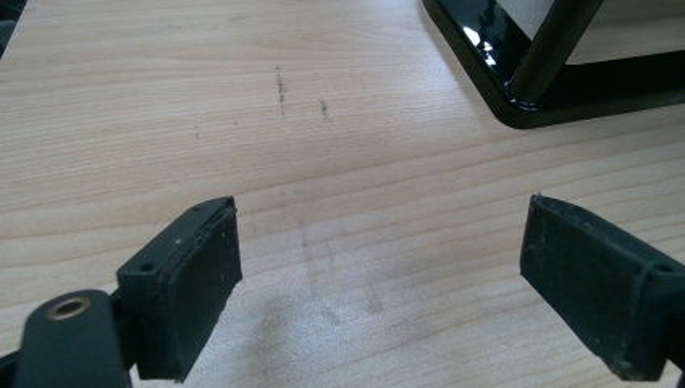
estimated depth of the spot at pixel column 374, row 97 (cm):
18.4
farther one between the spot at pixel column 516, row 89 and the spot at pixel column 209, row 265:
spot at pixel column 516, row 89
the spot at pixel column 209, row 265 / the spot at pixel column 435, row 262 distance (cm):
8.7
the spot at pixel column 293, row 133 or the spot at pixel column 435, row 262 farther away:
spot at pixel column 293, row 133
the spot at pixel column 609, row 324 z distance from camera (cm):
6.9
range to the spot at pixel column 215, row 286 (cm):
8.2
